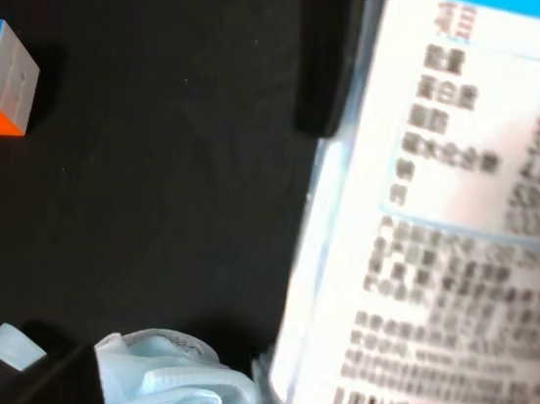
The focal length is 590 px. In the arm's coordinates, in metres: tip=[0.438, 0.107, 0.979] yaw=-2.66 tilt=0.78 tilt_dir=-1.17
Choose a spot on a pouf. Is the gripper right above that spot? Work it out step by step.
Pouf: pixel (176, 403)
Where the gripper would land: (335, 376)
Gap right in the image ≈ -0.055 m
Gap up in the image ≈ 0.009 m, after correcting for the viewing angle (in raw pixels, the point is below the landing spot)
Image right, in the arm's axes = (cos(yaw), sin(yaw)) = (cos(-2.66), sin(-2.66)) = (-0.886, -0.463)
Image up, in the arm's axes = (-sin(yaw), cos(yaw)) = (0.463, -0.886)
Move = gap right · image right + gap up · image up = -0.055 · (-0.886, -0.463) + 0.009 · (0.463, -0.886) = (0.053, 0.017) m
New position = tip + move = (0.438, 0.107) + (0.053, 0.017) = (0.491, 0.124) m
Distance to move = √(0.053² + 0.017²) = 0.056 m
Lined up (within 0.02 m)? 0.056 ≥ 0.02, so no
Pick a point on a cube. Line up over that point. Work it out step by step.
Cube: pixel (15, 92)
Where the gripper would land: (335, 376)
Gap right in the image ≈ -0.187 m
Gap up in the image ≈ 0.216 m
Image right, in the arm's axes = (cos(yaw), sin(yaw)) = (cos(-2.66), sin(-2.66)) = (-0.886, -0.463)
Image up, in the arm's axes = (-sin(yaw), cos(yaw)) = (0.463, -0.886)
Move = gap right · image right + gap up · image up = -0.187 · (-0.886, -0.463) + 0.216 · (0.463, -0.886) = (0.266, -0.105) m
New position = tip + move = (0.438, 0.107) + (0.266, -0.105) = (0.704, 0.002) m
Distance to move = √(0.266² + (-0.105)²) = 0.286 m
Lined up already (within 0.02 m)? 0.286 ≥ 0.02, so no
